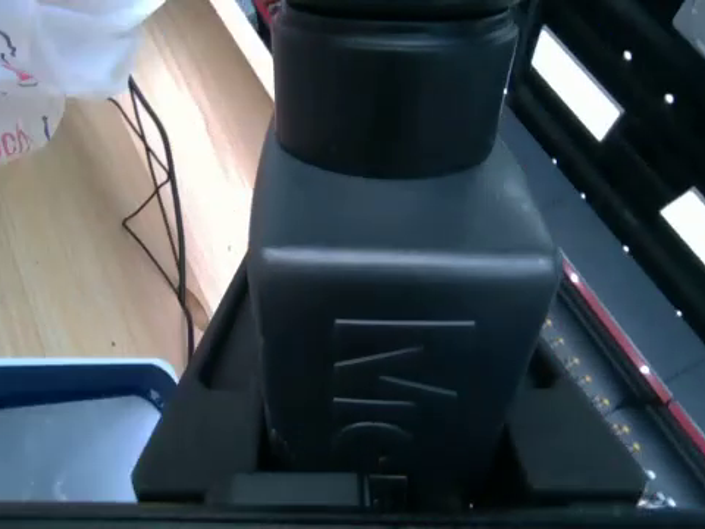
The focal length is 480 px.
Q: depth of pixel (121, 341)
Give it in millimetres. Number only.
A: 292
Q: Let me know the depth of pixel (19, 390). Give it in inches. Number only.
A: 4.7
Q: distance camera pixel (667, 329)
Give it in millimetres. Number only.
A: 2217
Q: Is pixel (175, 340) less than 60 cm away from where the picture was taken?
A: Yes
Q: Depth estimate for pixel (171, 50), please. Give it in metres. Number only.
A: 0.555
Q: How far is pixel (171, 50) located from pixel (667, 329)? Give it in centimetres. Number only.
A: 238.7
